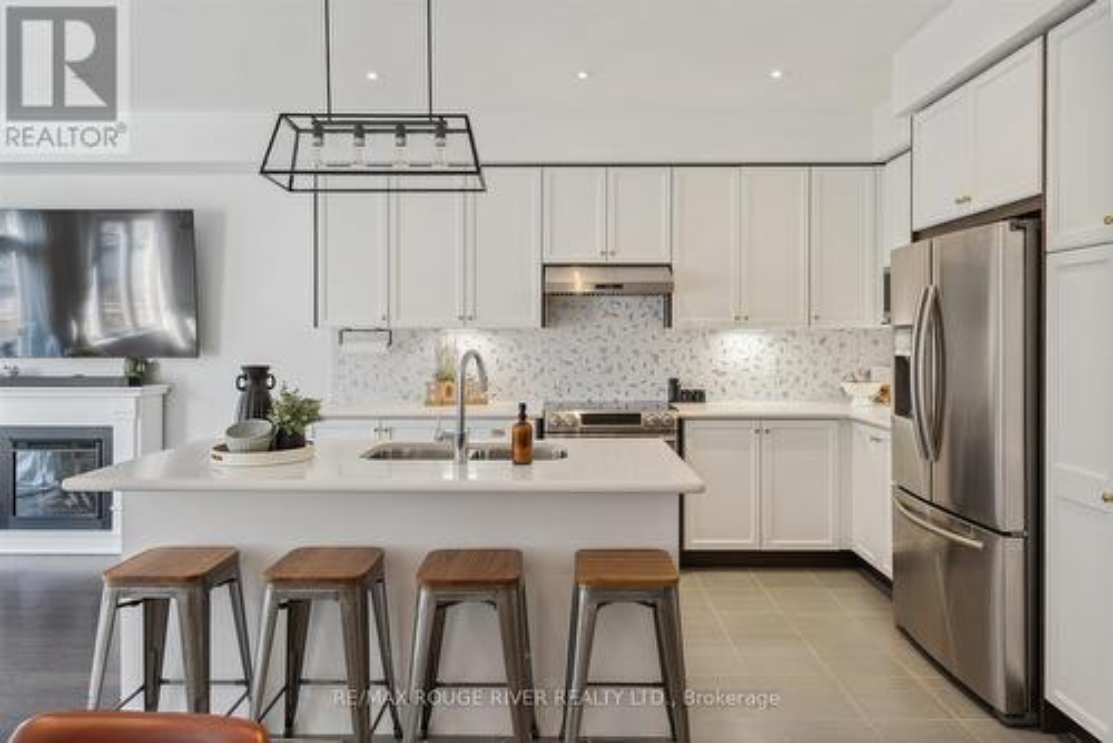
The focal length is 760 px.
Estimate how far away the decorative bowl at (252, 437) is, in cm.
265.2
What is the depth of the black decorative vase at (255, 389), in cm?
283.2
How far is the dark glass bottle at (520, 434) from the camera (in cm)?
272.7
